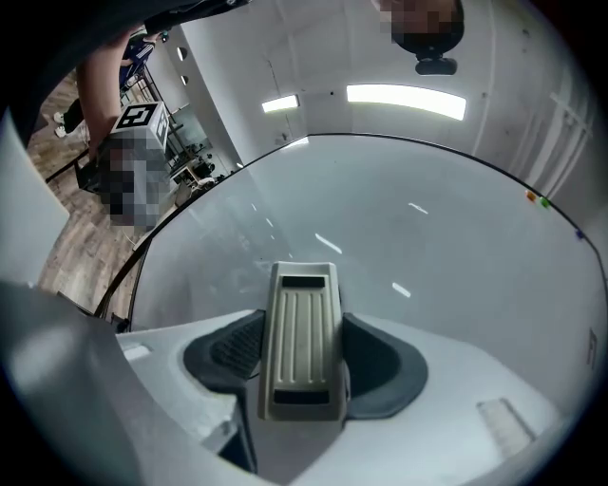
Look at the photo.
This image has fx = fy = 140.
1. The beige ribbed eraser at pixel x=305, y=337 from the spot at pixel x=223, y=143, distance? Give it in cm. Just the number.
542.0
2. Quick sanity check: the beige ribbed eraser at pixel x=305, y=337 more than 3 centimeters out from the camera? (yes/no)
Yes
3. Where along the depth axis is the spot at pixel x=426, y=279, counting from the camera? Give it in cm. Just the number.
11.0
